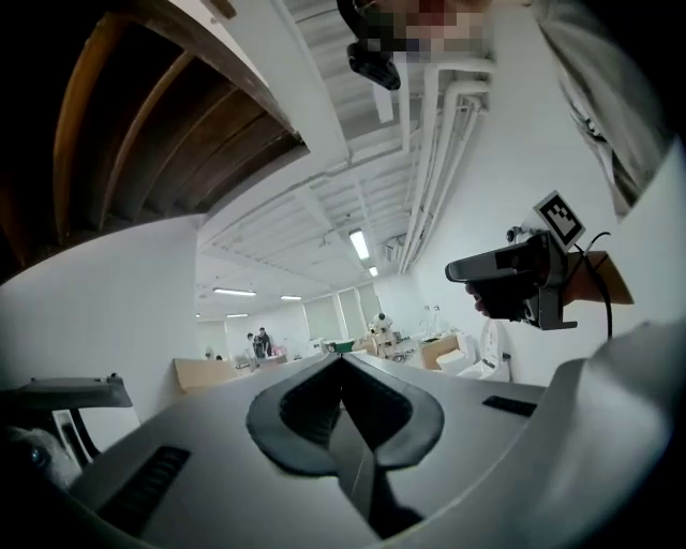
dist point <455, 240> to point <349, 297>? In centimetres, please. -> 361.4
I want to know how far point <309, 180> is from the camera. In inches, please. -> 49.4
